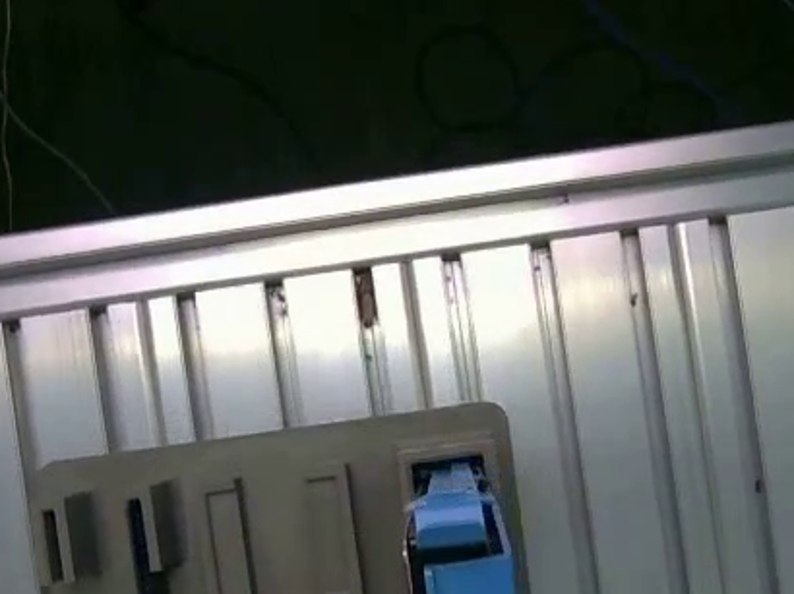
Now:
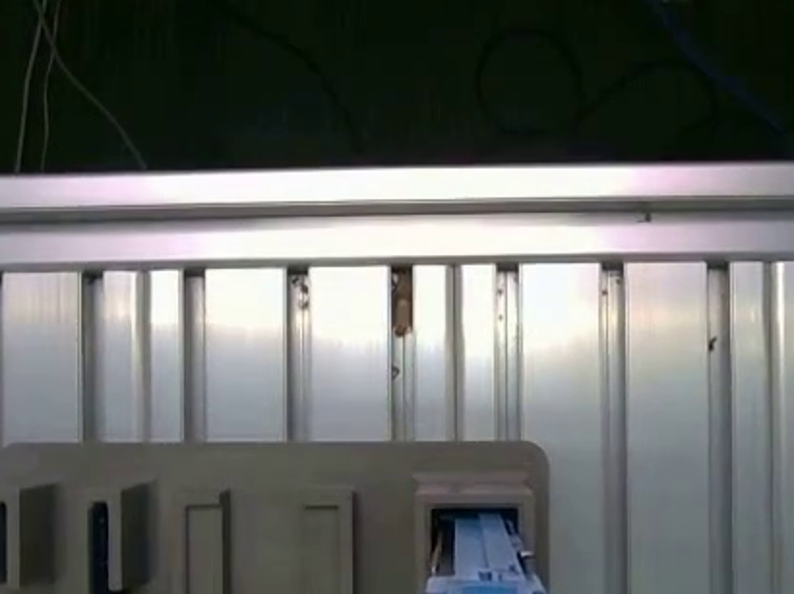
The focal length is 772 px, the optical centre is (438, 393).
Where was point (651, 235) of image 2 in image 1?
[570, 213]
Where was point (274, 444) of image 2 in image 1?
[273, 432]
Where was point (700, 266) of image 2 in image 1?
[614, 235]
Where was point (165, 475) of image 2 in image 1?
[185, 470]
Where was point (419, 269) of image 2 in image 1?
[376, 269]
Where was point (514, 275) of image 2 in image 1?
[458, 263]
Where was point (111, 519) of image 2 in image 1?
[144, 512]
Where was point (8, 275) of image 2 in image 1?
[25, 319]
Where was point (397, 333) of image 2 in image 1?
[366, 325]
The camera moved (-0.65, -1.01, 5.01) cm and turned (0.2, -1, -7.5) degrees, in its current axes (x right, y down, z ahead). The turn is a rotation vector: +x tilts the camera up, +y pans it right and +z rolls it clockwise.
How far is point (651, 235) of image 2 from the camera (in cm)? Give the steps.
Match in image 1: (570, 213)
Lens distortion: small
Corrected for the turn = (570, 213) rotated by (-0.2, 1, 7.5) degrees = (606, 235)
Disparity in x = 606 - 651 = -45 px
Pixels from centre = 606 - 438 = 168 px
Depth = (focal length · move right - pixels from centre · move ahead) / disparity = (772 · (-0.65) - 168 · 5.01) / (-45) = (-501.8 - 841.68) / (-45) = -1343.48 / (-45) = 29.9 cm
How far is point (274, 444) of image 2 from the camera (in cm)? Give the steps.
Match in image 1: (273, 432)
Lens distortion: small
Corrected for the turn = (273, 432) rotated by (-0.2, 1, 7.5) degrees = (283, 414)
Disparity in y = 414 - 444 = -30 px
Pixels from centre = 414 - 393 = 21 px
Depth = (focal length · move down - pixels from centre · move ahead) / disparity = (772 · (-1.01) - 21 · 5.01) / (-30) = (-779.72 - 105.21) / (-30) = -884.93 / (-30) = 29.5 cm
